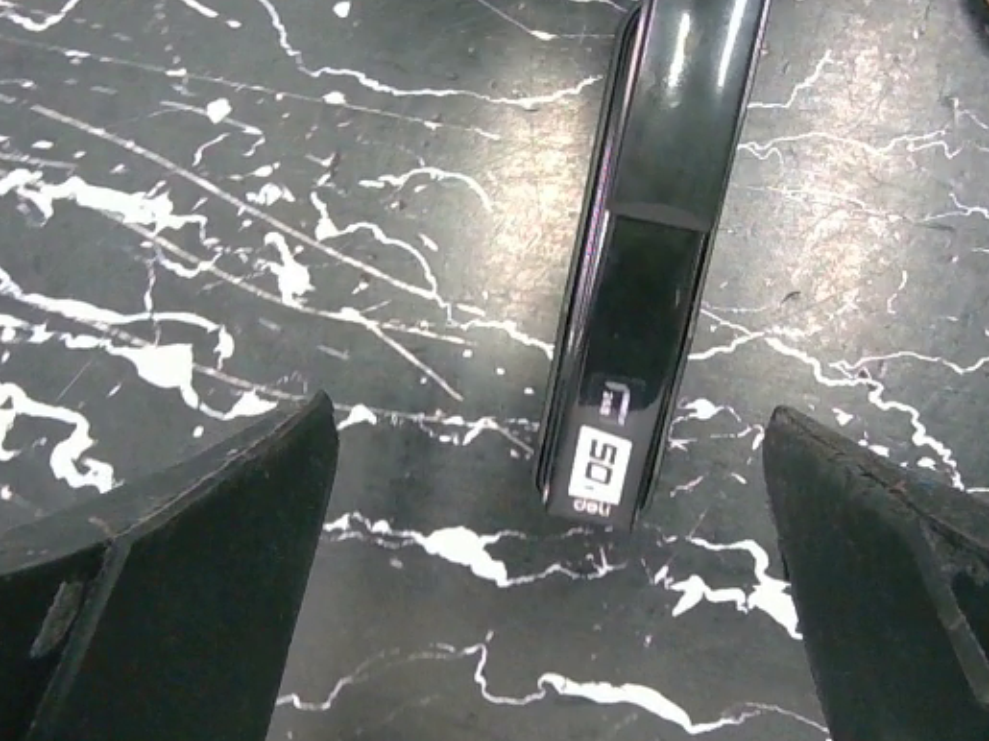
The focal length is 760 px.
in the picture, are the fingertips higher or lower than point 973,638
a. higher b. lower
a
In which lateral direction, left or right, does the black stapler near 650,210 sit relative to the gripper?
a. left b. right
b
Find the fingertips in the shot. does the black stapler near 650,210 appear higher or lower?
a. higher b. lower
a
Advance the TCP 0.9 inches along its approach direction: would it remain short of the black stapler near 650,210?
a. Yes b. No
a
